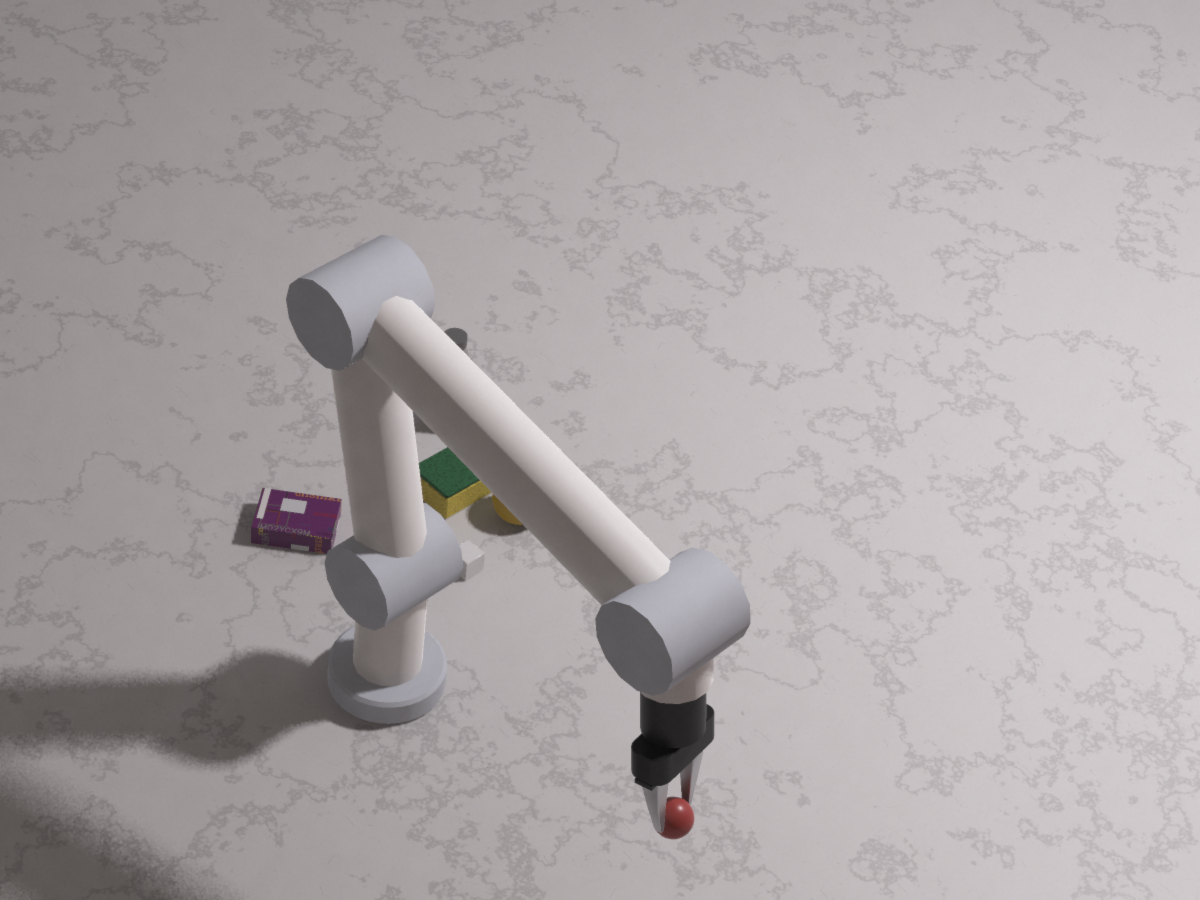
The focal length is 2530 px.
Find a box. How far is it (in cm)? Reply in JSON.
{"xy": [296, 520], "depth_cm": 296.8}
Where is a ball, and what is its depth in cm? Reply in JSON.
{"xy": [677, 818], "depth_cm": 251.7}
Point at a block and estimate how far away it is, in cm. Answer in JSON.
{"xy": [471, 560], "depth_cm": 294.6}
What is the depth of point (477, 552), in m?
2.957
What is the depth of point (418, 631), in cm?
274.9
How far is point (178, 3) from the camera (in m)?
3.766
